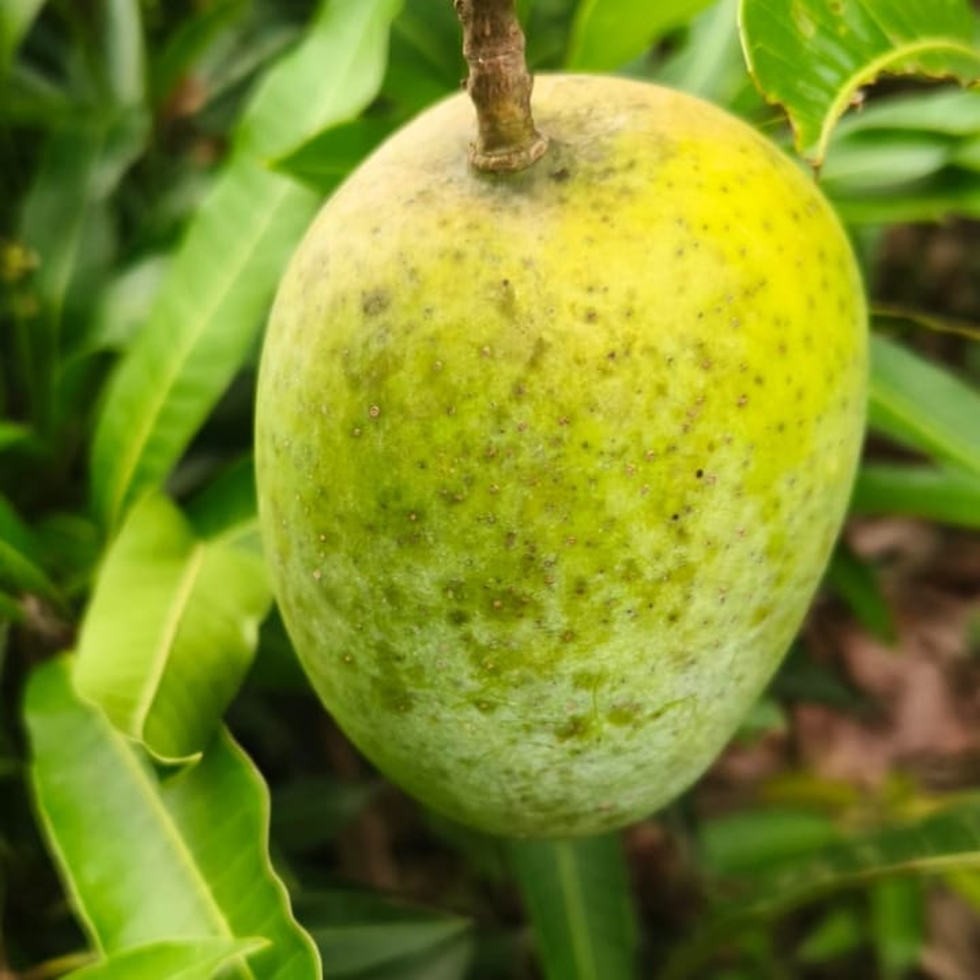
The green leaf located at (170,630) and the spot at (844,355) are 12.4 cm apart.
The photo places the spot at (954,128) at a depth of 36.4 cm.
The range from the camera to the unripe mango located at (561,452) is 28.5 cm.
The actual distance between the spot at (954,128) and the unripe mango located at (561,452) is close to 12.6 cm.
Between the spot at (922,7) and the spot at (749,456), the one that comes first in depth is the spot at (749,456).
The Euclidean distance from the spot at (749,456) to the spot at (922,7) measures 9.9 cm.
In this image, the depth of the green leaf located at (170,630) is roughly 33.7 cm.
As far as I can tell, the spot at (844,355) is 31.0 cm from the camera.
